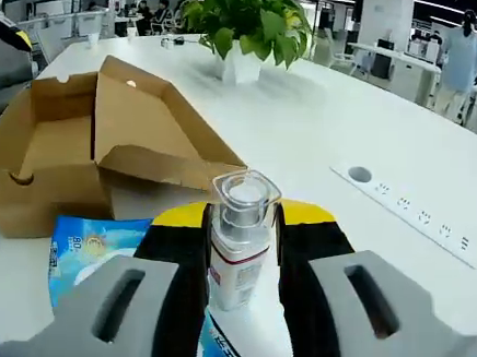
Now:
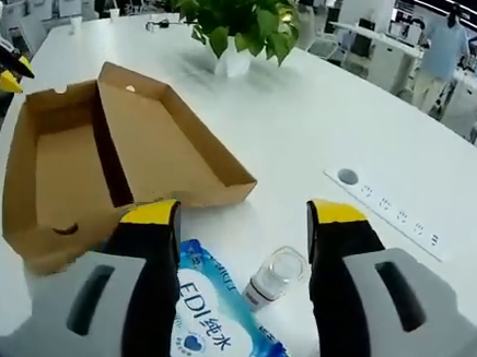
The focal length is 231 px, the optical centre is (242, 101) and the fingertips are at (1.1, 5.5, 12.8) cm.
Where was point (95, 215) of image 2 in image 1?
[58, 169]
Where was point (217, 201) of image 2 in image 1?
[198, 182]
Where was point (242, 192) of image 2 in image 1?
[226, 173]
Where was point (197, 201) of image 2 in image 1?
[172, 177]
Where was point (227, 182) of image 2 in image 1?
[208, 160]
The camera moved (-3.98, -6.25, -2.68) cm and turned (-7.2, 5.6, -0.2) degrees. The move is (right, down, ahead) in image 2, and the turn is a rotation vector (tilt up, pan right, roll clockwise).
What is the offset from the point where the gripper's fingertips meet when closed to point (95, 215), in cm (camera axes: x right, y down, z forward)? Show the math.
In image 1: (58, 169)
Lens distortion: too large to triangulate
Estimated depth ≈ 15.2 cm
Right of the camera ≈ -12.7 cm
Down from the camera ≈ 9.9 cm
From the fingertips = (right, down, depth) − fingertips = (-12.7, 9.9, 15.2) − (1.1, 5.5, 12.8) = (-13.8, 4.4, 2.4) cm
Between the fingers? no
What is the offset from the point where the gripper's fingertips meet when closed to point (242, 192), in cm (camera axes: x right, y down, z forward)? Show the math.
In image 1: (226, 173)
Lens distortion: small
Without the rotation = (226, 173) rotated by (7.2, -5.6, 0.2) degrees = (204, 143)
Shift in y = 143 − 192 = -49 px
Pixels from centre = 143 − 101 = 42 px
Depth = (focal length × move down − pixels from centre × move ahead) ÷ shift = (231 × (-6.25) − 42 × (-2.68)) ÷ (-49) = (-1443.75 − (-112.56)) ÷ (-49) = -1331.19 ÷ (-49) = 27.2 cm
Right of the camera ≈ -0.1 cm
Down from the camera ≈ 11.3 cm
From the fingertips = (right, down, depth) − fingertips = (-0.1, 11.3, 27.2) − (1.1, 5.5, 12.8) = (-1.2, 5.8, 14.4) cm
Between the fingers? no
